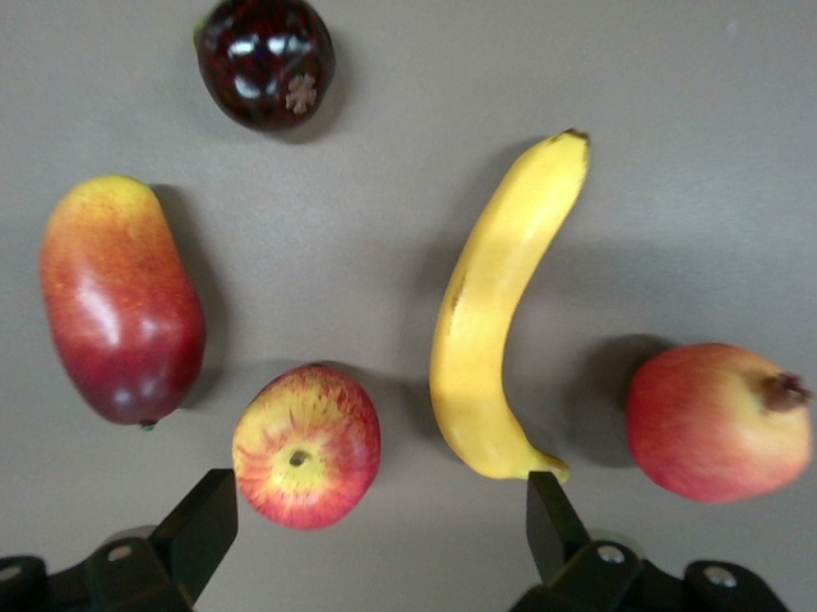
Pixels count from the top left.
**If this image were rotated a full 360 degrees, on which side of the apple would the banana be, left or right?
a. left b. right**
b.

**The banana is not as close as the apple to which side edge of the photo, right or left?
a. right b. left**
b.

